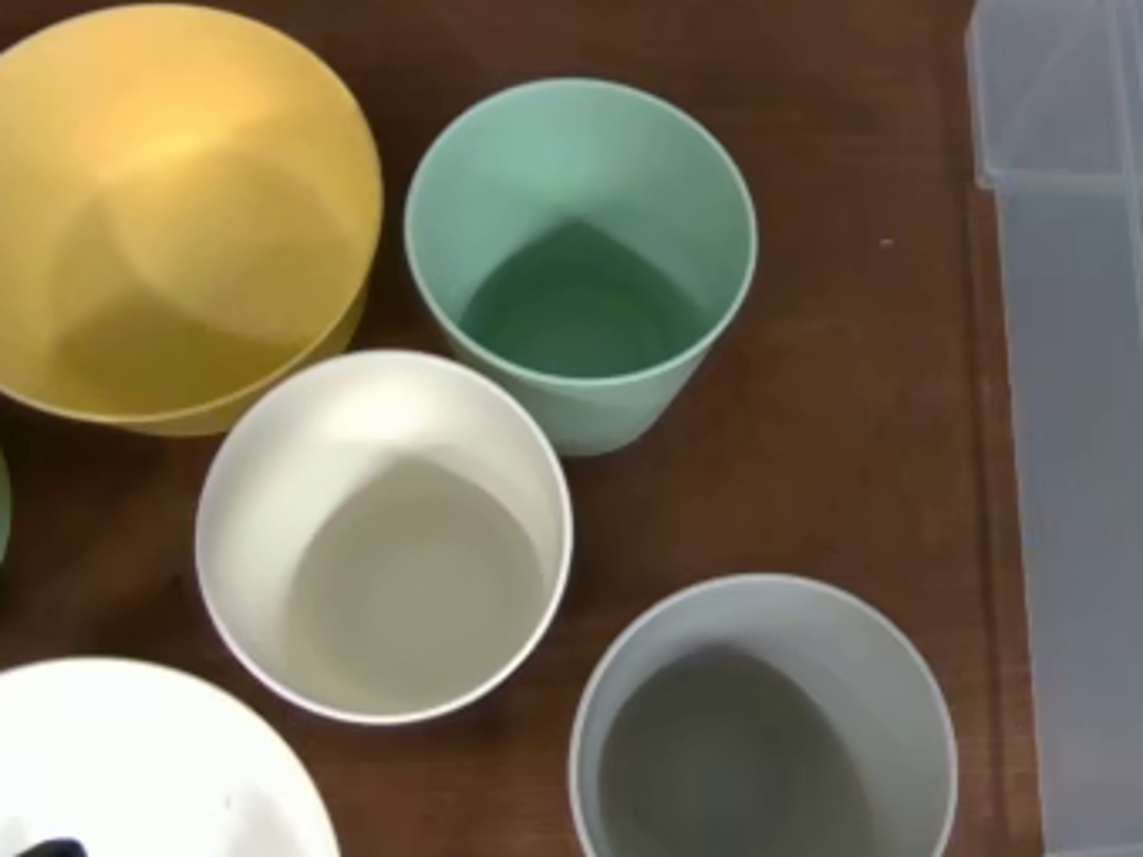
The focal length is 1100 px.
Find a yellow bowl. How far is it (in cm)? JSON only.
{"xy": [146, 180], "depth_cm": 32.9}
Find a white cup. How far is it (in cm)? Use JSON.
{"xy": [386, 494], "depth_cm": 29.1}
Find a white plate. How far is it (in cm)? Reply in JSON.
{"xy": [102, 754], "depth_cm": 26.9}
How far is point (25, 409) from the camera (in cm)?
31.1
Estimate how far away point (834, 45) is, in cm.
36.3
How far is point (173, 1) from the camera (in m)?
0.352
